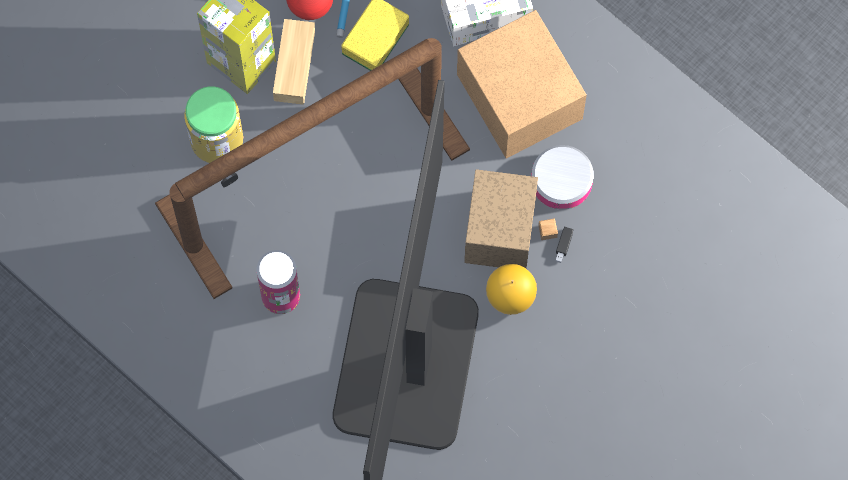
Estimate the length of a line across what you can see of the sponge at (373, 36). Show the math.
Physical size ≈ 9.5 cm
Edges: (356, 62), (393, 7)
Size in pixels = √((393 − 356)² + (62 − 7)²) = 66 px
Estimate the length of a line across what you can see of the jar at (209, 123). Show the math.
Physical size ≈ 7.3 cm
Edges: (187, 129), (239, 117)
Size in pixels = √((239 − 187)² + (129 − 117)²) = 53 px
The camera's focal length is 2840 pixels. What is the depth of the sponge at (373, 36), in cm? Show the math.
Depth = focal length × physical size / size in pixels = 2840 × 9.5 / 66 = 408.8 cm
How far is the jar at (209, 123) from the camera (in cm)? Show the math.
Depth = focal length × physical size / size in pixels = 2840 × 7.3 / 53 = 391.2 cm
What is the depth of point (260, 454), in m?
3.814
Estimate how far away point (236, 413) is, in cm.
383.0
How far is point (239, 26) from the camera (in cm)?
379.3
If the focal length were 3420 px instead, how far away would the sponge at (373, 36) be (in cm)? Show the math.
Depth = focal length × physical size / size in pixels = 3420 × 9.5 / 66 = 492.3 cm
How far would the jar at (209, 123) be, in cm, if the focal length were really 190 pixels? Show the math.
Depth = focal length × physical size / size in pixels = 190 × 7.3 / 53 = 26.2 cm
